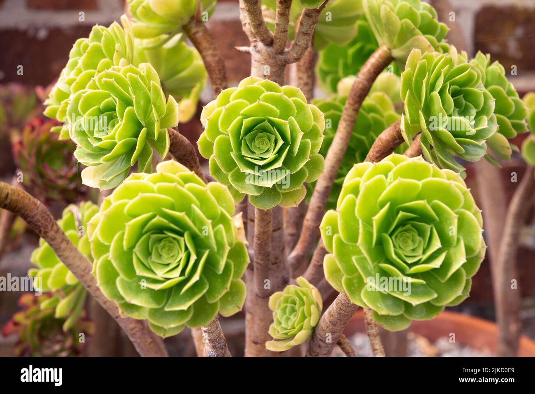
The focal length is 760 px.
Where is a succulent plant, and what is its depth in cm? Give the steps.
Location: (403, 240)
Edge pixels: (401, 155), (403, 329)
Apparent size = sqrt((403 - 401)^2 + (329 - 155)^2) = 174 px
True size ≈ 14.0 cm
Distance = focal length * true size / apparent size = 760 * 14.0 / 174 = 61.1 cm
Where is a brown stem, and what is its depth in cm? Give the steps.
Location: (338, 154)
Edge pixels: (293, 269), (381, 45)
Apparent size = sqrt((381 - 293)^2 + (269 - 45)^2) = 241 px
True size ≈ 26.1 cm
Distance = focal length * true size / apparent size = 760 * 26.1 / 241 = 82.3 cm
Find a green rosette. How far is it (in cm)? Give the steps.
Location: (169, 249)
Edge pixels: (129, 176), (210, 319)
Apparent size = sqrt((210 - 129)^2 + (319 - 176)^2) = 164 px
True size ≈ 13.2 cm
Distance = focal length * true size / apparent size = 760 * 13.2 / 164 = 61.2 cm
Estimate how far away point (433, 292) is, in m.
0.609
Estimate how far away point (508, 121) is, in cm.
78.5
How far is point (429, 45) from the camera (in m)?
0.757
